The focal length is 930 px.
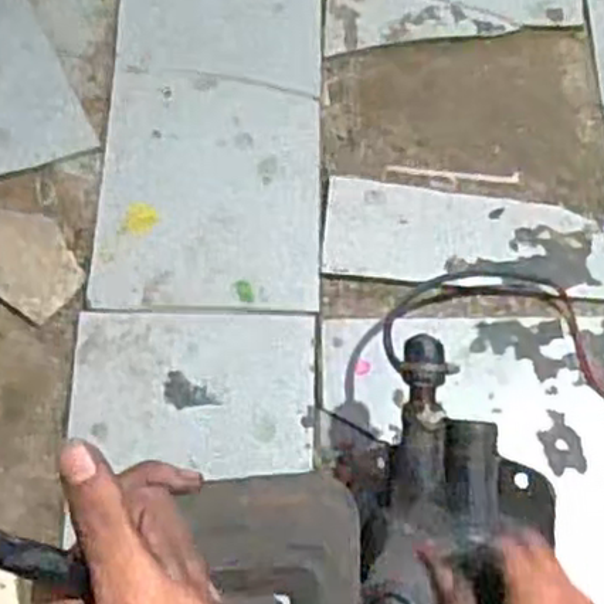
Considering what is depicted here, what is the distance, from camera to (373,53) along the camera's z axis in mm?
812

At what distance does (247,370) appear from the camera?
730 mm

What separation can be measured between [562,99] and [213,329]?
0.358 meters

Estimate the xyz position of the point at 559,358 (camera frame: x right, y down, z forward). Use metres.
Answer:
(0.201, 0.043, 0.730)

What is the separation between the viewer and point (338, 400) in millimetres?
723

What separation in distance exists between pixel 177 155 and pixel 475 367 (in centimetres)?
30.4

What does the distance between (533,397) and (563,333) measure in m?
0.058

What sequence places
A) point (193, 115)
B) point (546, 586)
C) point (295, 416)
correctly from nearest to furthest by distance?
point (546, 586) → point (295, 416) → point (193, 115)

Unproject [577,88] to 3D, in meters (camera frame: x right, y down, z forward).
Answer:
(0.239, -0.185, 0.797)

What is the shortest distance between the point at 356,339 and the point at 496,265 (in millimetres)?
130

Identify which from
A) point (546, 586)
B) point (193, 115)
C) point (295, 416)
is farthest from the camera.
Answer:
point (193, 115)

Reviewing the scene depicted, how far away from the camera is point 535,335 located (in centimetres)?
73.6

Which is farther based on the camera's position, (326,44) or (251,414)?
(326,44)

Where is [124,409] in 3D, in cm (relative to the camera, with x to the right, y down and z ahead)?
(-13.7, 8.2, 71.6)

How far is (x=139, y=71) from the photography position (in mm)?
809

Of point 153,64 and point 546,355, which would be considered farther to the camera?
point 153,64

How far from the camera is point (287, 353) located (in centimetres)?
73.5

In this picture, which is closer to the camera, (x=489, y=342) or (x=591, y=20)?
(x=489, y=342)

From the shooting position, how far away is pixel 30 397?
2.415 feet

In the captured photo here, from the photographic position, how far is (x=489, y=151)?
781 mm

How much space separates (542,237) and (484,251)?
51 mm

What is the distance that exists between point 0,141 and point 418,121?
35.9 centimetres

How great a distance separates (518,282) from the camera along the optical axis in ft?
2.453
